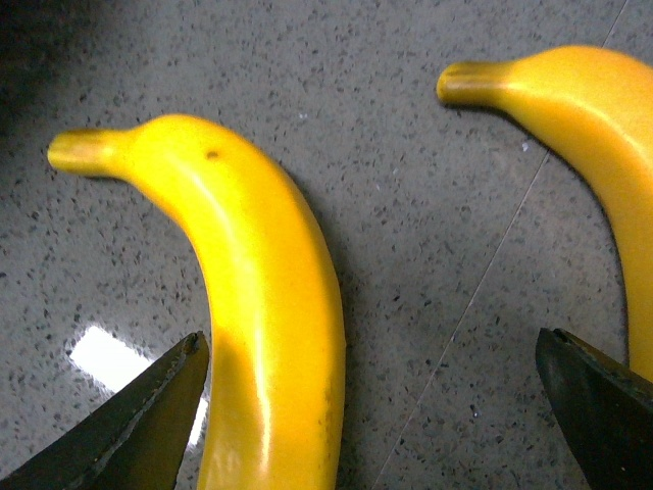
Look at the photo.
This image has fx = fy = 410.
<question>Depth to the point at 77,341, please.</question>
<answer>The point at 77,341 sits 14.4 centimeters from the camera.</answer>
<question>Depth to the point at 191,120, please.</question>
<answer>The point at 191,120 sits 13.8 centimeters from the camera.</answer>
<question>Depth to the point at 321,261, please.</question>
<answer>The point at 321,261 sits 12.2 centimeters from the camera.</answer>
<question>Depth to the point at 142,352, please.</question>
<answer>The point at 142,352 sits 14.4 centimeters from the camera.</answer>
